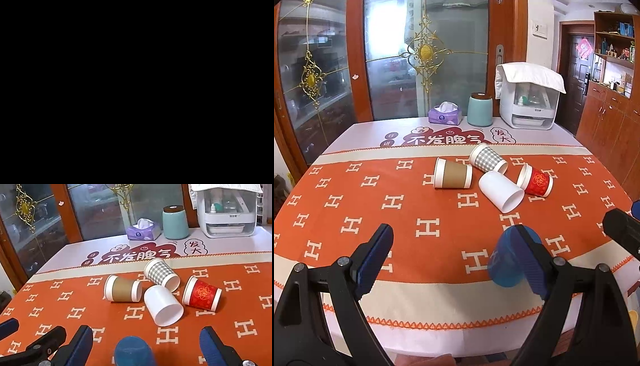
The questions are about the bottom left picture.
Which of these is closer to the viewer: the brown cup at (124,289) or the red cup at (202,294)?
The red cup is the nearer one.

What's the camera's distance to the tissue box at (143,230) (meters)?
The tissue box at (143,230) sits about 0.774 m away.

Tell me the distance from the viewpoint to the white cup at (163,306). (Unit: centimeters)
Around 36.0 cm.

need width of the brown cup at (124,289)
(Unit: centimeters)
6.2 cm wide.

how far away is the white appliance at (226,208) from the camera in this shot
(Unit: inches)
Looks like 24.5 in.

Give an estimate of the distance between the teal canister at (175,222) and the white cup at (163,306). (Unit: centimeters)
About 46.3 cm apart.

